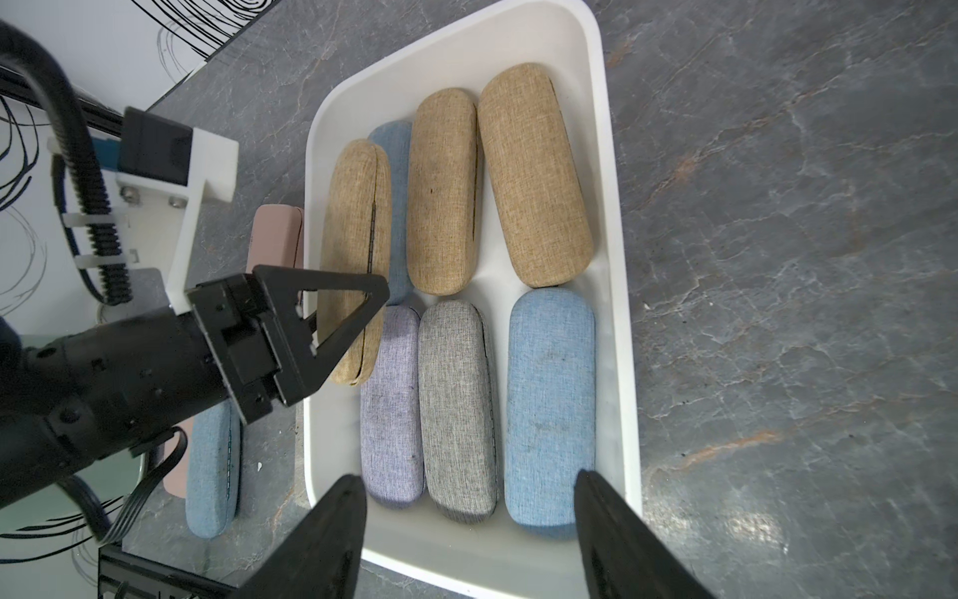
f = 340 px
Is the blue case near (550, 402) too wide to be grasped by fingers that can open only to 90 mm? Return JSON. -> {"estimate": false}
For the blue case near (550, 402) to end up at the lilac fabric case near (390, 433), does it shift right or left? Return JSON. -> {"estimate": "left"}
Where the lilac fabric case near (390, 433) currently is, that's where the woven grey case near (454, 340) should go; what's the move in the camera's left/right, up/down and forward/back directions? Answer in millimetres. Use signs: + is right and up and forward. Return JSON. -> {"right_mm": -53, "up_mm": -73, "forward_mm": 19}
